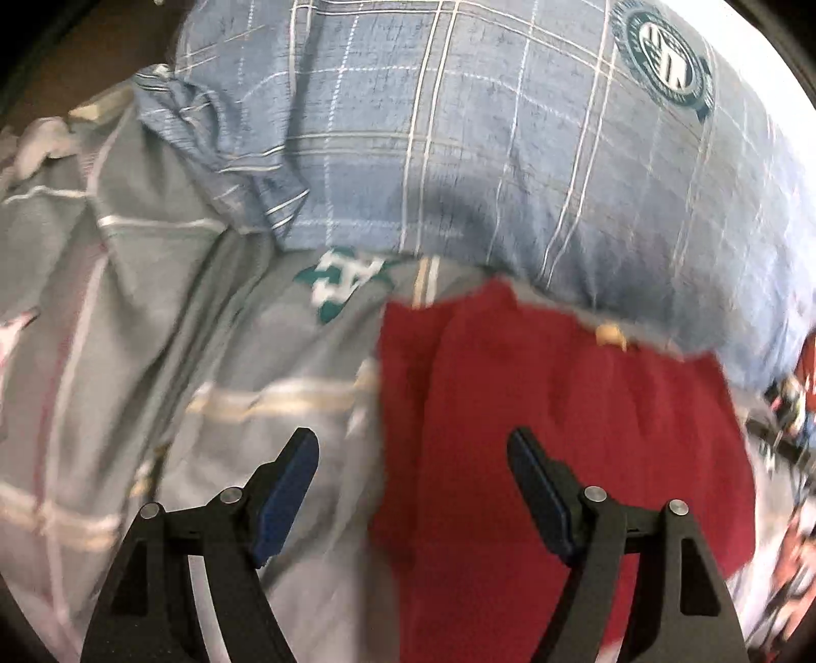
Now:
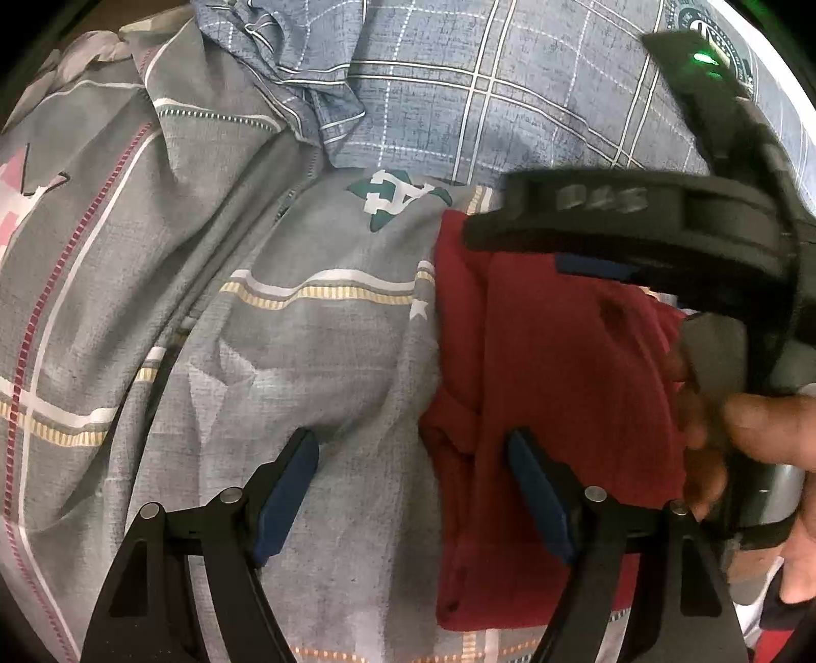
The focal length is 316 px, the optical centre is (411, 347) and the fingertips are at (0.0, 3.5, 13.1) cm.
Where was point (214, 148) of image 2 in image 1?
[163, 266]
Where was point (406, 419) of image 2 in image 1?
[356, 523]
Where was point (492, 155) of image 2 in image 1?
[437, 219]
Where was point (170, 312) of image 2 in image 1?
[148, 435]
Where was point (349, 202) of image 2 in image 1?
[297, 296]
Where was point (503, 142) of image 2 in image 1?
[445, 206]
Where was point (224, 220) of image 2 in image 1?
[182, 338]
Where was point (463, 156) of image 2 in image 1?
[408, 224]
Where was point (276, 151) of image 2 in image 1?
[223, 252]
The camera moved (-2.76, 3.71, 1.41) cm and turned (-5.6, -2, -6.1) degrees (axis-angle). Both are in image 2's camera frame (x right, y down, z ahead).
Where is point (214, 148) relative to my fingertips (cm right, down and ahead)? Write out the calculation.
Match in image 1: (163, 266)
Lens distortion: too large to triangulate
Estimated depth: about 13.4 cm
Right of the camera: about -11.9 cm
Down from the camera: about -12.0 cm
From the fingertips = (right, down, depth) - fingertips = (-11.9, -12.0, 13.4) - (0.0, 3.5, 13.1) = (-11.9, -15.5, 0.3) cm
Is that point where the fingertips would close? no
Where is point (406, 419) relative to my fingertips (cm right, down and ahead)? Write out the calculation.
Match in image 1: (356, 523)
Lens distortion: too large to triangulate
Estimated depth: about 12.8 cm
Right of the camera = (x - centre x) * depth / focal length = (406 - 411) * 12.8 / 316 = -0.2 cm
Down from the camera = (y - centre y) * depth / focal length = (419 - 347) * 12.8 / 316 = 2.9 cm
From the fingertips = (right, down, depth) - fingertips = (-0.2, 2.9, 12.8) - (0.0, 3.5, 13.1) = (-0.2, -0.6, -0.3) cm
Is that point where the fingertips would close? yes
